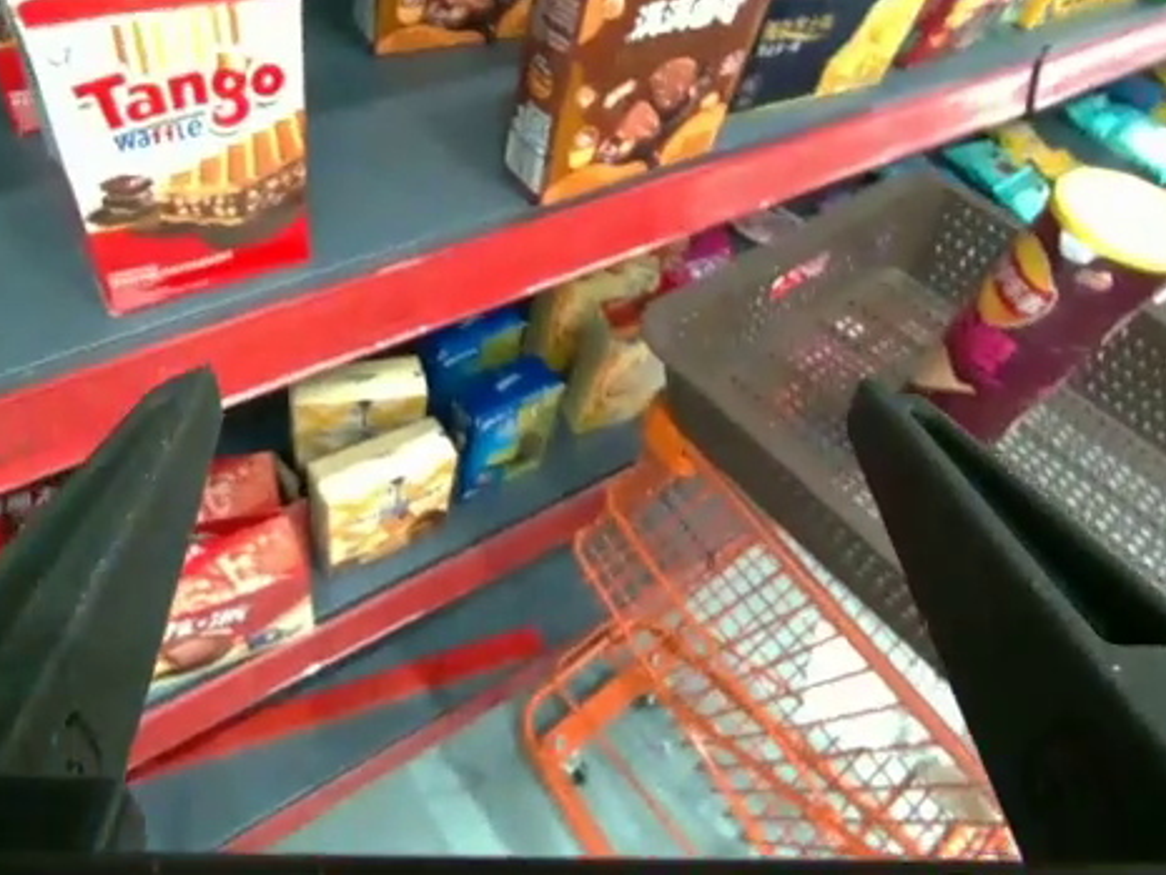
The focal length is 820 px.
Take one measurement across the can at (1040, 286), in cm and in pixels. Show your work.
Actual size ≈ 6.8 cm
Endpoints: (1008, 250), (1096, 349)
Size in the image = √((1096 − 1008)² + (349 − 250)²) = 132 px
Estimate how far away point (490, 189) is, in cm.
43.8
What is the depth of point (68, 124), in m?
0.286
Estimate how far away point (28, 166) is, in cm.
39.0
